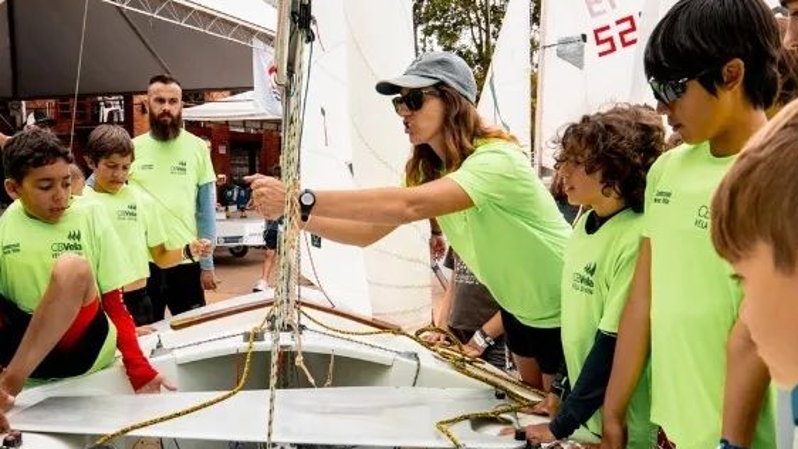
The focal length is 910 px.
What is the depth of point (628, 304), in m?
1.83
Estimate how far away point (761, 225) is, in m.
0.98
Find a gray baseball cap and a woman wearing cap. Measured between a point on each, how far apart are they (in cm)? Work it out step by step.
Gray baseball cap: pixel (433, 74), depth ≈ 230.8 cm
Woman wearing cap: pixel (462, 205), depth ≈ 216.8 cm
Difference across the image ≈ 35.1 cm
Depth difference = 230.8 − 216.8 = 14.0 cm
Distance = √(difference across the image² + depth difference²) = √(35.1² + 14.0²) = 37.8 cm
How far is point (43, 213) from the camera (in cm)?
258.3
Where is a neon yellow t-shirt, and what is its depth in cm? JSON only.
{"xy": [692, 309], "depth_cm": 163.4}
